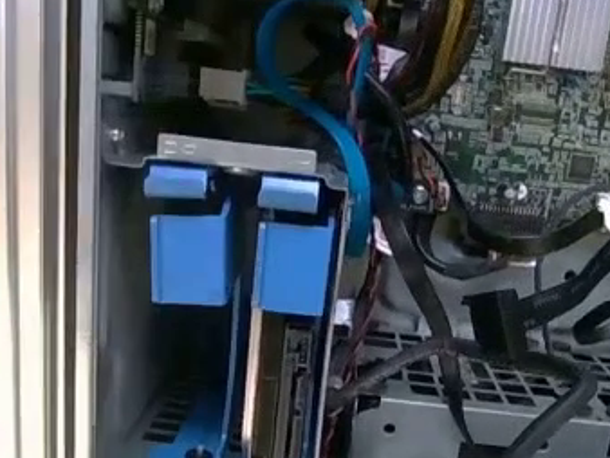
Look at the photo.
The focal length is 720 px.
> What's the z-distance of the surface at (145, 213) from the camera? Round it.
It's roughly 0.25 metres from the lens.
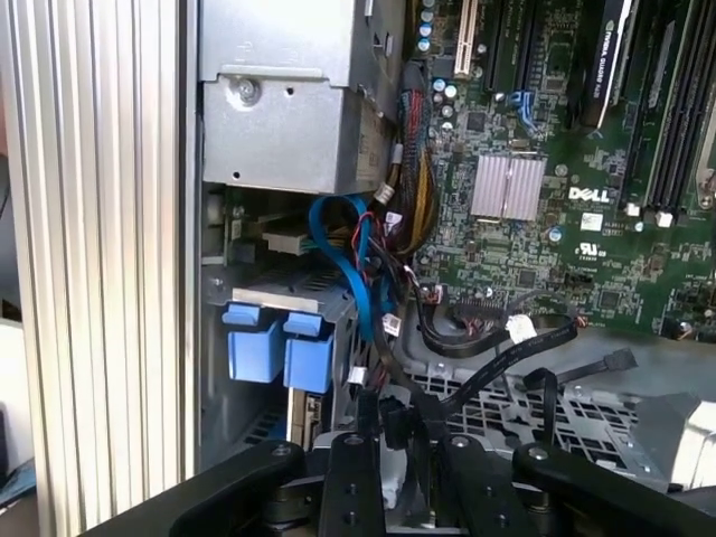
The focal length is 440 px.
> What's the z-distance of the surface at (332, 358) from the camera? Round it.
It's roughly 0.22 metres from the lens.
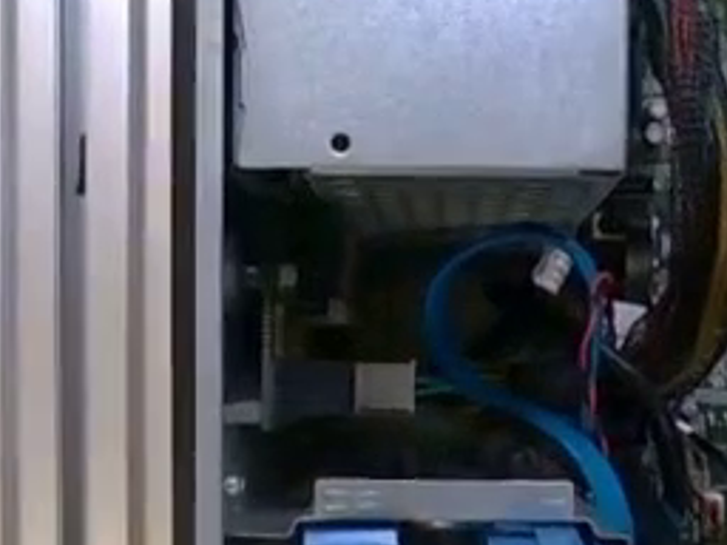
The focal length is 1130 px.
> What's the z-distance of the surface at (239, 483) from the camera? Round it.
It's roughly 0.20 metres from the lens.
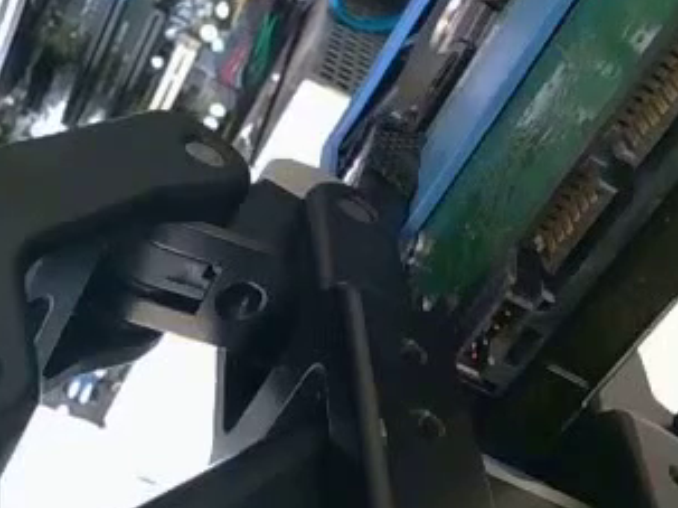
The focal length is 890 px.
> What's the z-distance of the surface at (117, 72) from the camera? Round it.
It's roughly 0.48 metres from the lens.
